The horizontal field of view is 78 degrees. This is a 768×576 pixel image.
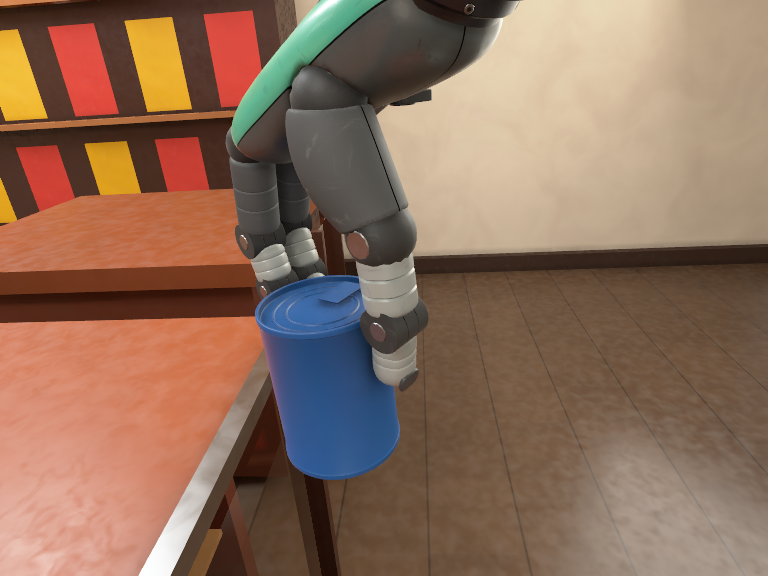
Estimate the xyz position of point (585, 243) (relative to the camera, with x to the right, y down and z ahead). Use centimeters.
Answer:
(144.9, -32.0, 338.9)

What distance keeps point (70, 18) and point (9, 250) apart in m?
1.663

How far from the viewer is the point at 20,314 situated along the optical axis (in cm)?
148.9

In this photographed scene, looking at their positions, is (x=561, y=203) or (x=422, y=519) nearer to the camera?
(x=422, y=519)

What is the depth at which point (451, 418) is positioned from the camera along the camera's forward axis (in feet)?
6.664

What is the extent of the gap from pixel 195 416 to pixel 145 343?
0.286 metres

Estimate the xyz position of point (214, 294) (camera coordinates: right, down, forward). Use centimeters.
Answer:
(-50.9, 2.0, 141.6)

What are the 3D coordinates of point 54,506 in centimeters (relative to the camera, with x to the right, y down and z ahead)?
(-39.0, 25.9, 55.8)

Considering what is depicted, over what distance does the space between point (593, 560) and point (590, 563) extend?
0.050 feet

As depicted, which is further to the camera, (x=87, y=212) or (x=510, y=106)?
(x=510, y=106)

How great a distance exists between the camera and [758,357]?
2294 mm

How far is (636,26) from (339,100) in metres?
3.388

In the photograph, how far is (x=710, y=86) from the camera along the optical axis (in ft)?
9.580

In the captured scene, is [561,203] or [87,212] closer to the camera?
[87,212]

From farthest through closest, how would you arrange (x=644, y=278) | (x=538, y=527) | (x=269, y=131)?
1. (x=644, y=278)
2. (x=538, y=527)
3. (x=269, y=131)

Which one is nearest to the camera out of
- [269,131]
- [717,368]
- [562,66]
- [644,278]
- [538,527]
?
[269,131]

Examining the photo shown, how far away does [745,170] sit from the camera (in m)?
3.114

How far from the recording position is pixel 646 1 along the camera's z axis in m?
2.756

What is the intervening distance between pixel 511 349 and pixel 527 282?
88.6 cm

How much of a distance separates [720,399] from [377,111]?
7.850ft

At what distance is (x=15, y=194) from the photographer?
2915 mm

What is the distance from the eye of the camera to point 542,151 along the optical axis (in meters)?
3.142

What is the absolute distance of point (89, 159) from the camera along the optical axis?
2794 millimetres
